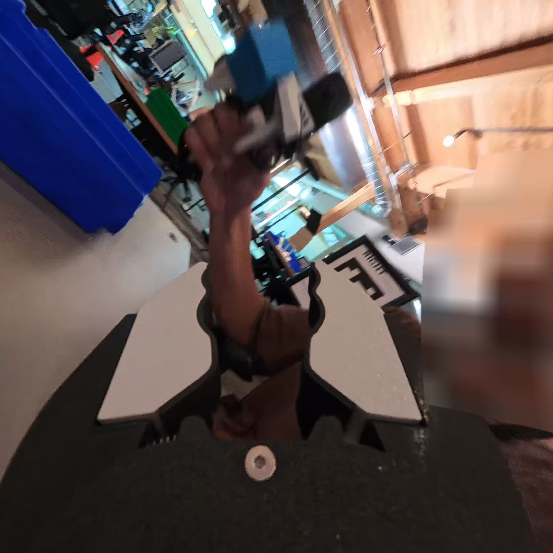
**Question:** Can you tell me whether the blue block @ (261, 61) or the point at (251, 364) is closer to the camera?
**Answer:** the blue block @ (261, 61)

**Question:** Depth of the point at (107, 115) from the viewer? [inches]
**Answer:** 17.4 in

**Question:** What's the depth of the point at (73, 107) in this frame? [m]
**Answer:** 0.424 m

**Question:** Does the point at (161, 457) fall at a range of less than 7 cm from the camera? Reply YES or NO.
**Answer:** YES

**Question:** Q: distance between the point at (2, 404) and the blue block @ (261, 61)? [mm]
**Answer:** 279 mm

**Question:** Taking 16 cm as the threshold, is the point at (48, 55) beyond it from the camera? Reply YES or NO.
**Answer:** YES

